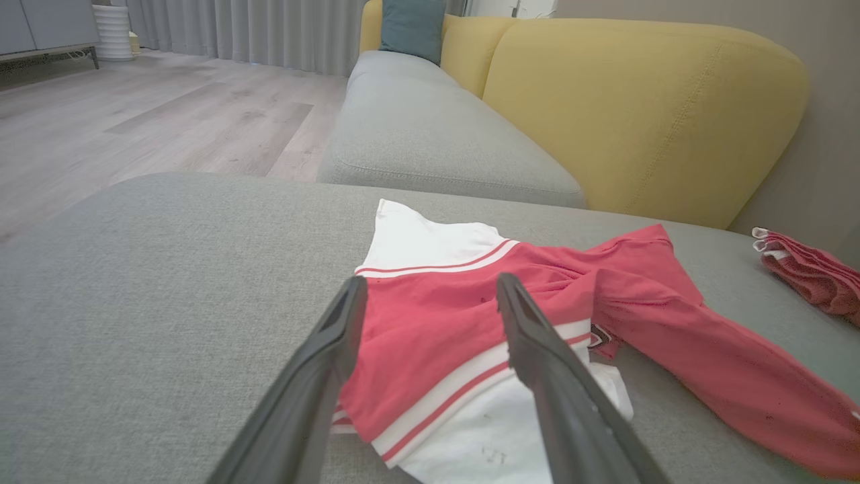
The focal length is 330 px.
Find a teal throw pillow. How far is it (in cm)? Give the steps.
Position in the image: (413, 17)
Endpoints: (382, 28), (441, 32)
Span in pixels = √((441 − 382)² + (32 − 28)²) = 59 px
Actual span ≈ 42.9 cm
Distance = focal length × actual span ÷ span in pixels = 330 × 42.9 ÷ 59 = 239.9 cm
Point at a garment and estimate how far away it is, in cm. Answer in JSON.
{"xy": [616, 286], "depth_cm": 22.5}
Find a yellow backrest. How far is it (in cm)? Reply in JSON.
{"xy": [661, 105], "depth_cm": 58.9}
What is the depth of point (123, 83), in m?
1.874
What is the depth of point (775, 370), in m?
0.192
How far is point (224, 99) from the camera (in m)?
1.923
